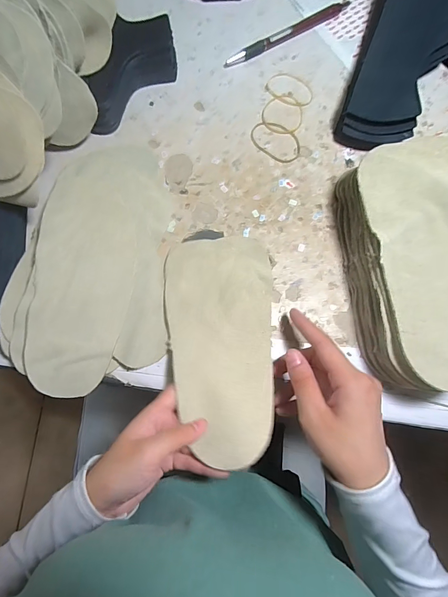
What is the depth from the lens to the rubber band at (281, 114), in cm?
35.5
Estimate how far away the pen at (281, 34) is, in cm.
36.4
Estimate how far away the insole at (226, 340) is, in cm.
30.2
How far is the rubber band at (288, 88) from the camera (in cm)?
36.0
